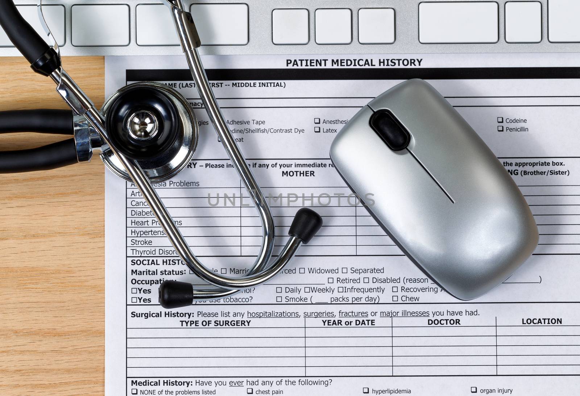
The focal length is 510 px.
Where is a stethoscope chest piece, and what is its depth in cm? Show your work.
Location: (149, 129)
Opposite edges: (117, 91), (182, 169)
Size in pixels = √((182 - 117)² + (169 - 91)²) = 102 px
Real size ≈ 4.3 cm
Distance from the camera = focal length × real size / size in pixels = 510 × 4.3 / 102 = 21.5 cm
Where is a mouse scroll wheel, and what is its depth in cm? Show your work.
Location: (390, 130)
Opposite edges: (374, 112), (406, 146)
Size in pixels = √((406 - 374)² + (146 - 112)²) = 47 px
Real size ≈ 1.9 cm
Distance from the camera = focal length × real size / size in pixels = 510 × 1.9 / 47 = 20.6 cm
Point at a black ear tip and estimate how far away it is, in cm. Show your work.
Location: (306, 224)
Opposite edges: (297, 237), (314, 211)
Size in pixels = √((314 - 297)² + (237 - 211)²) = 31 px
Real size ≈ 1.4 cm
Distance from the camera = focal length × real size / size in pixels = 510 × 1.4 / 31 = 23.0 cm
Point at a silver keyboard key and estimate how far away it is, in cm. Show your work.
Location: (222, 24)
Opposite edges: (193, 17), (248, 29)
Size in pixels = √((248 - 193)² + (29 - 17)²) = 56 px
Real size ≈ 2.5 cm
Distance from the camera = focal length × real size / size in pixels = 510 × 2.5 / 56 = 22.8 cm
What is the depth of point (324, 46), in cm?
23.4
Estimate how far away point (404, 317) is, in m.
0.23
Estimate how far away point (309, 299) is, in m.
0.23
